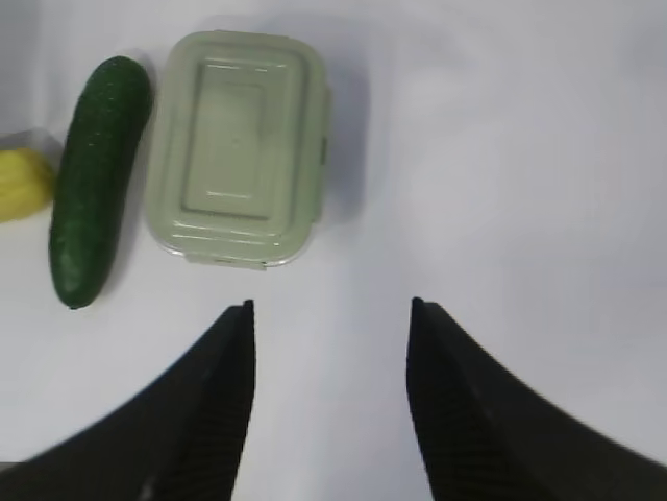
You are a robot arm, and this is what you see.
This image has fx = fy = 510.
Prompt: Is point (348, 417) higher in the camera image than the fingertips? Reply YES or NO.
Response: NO.

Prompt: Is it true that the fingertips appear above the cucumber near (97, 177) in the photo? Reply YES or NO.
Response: NO.

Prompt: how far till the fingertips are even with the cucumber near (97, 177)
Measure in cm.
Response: Approx. 22.1 cm.

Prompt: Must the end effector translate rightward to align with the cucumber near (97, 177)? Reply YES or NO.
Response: NO.

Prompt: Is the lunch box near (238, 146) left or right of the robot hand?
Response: Left.

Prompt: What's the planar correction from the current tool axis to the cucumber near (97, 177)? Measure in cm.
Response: 14.6 cm left, 3.3 cm down.

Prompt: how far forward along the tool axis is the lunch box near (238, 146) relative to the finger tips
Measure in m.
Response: Approx. 0.205 m.

